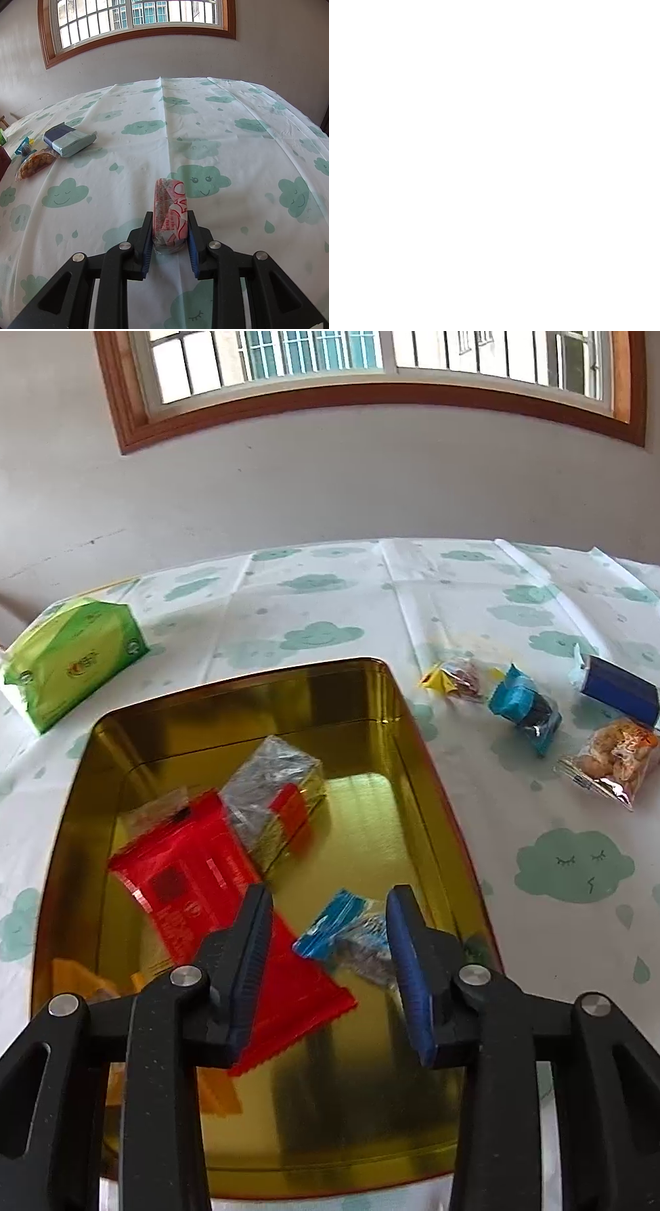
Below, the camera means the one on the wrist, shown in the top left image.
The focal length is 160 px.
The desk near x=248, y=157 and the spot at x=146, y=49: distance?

Looks like 111.6 cm.

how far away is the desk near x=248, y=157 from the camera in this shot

The depth is 17.6 cm.

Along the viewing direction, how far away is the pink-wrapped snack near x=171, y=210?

That's 10.0 cm.

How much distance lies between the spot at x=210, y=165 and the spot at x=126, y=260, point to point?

approx 13.4 cm

